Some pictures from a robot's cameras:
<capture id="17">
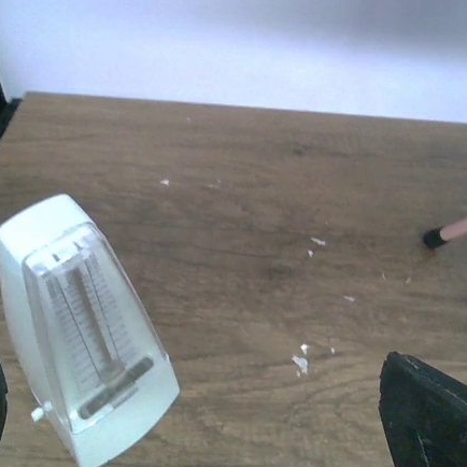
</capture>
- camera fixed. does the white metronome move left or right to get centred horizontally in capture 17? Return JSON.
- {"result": "right"}
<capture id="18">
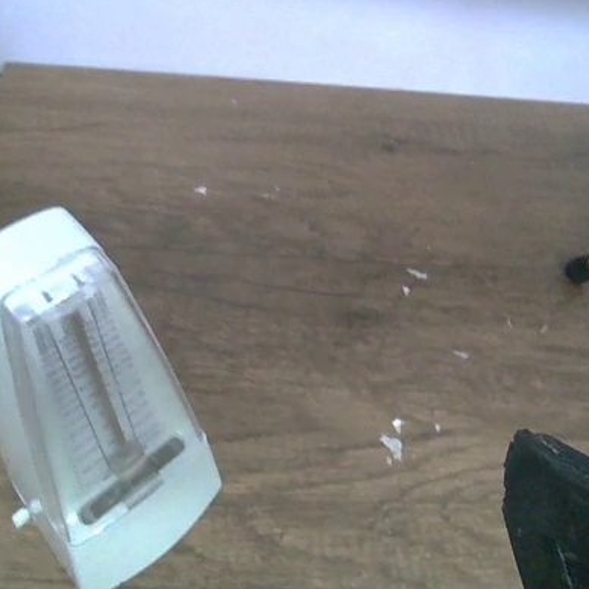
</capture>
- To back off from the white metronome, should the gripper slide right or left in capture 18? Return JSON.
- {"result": "right"}
